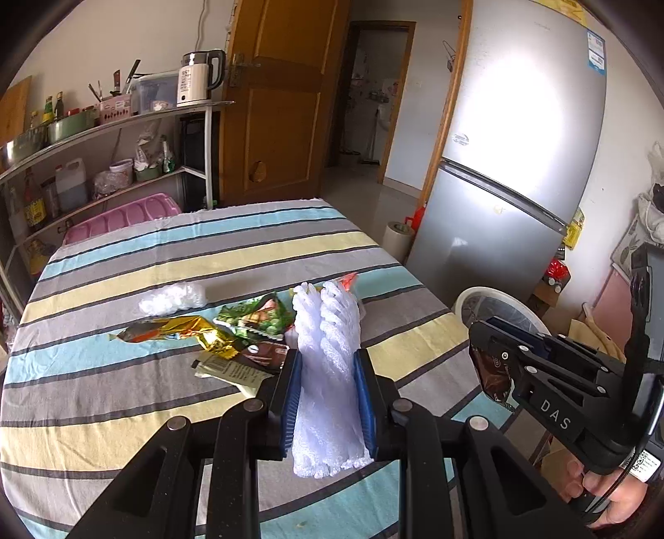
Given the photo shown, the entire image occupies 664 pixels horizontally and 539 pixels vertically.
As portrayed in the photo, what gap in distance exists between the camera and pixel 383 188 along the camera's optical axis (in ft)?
8.08

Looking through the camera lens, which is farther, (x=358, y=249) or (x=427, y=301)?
(x=358, y=249)

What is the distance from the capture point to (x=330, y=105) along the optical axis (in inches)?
52.81

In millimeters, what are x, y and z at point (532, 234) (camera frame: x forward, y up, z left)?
(590, 171, -629)

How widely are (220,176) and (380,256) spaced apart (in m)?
1.08

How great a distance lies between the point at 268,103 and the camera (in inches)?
40.39

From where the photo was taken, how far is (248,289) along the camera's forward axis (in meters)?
0.28

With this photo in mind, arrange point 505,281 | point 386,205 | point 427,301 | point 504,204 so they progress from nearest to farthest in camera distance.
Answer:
point 427,301 < point 504,204 < point 505,281 < point 386,205

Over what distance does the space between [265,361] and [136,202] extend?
1132 millimetres

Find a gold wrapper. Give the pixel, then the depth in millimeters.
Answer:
[183,329], 189 millimeters

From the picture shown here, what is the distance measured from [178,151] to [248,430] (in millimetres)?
1474

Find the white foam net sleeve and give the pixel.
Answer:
[328,356]

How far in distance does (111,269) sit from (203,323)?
22.1cm

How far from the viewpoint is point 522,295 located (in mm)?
692

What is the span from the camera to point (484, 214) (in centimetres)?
67.5

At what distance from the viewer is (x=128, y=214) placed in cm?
76.0

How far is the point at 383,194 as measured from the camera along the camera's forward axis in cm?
231.0

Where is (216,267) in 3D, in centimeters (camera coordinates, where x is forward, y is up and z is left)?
(30.3, 2.9, 14.4)

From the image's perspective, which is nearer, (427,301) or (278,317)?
(278,317)
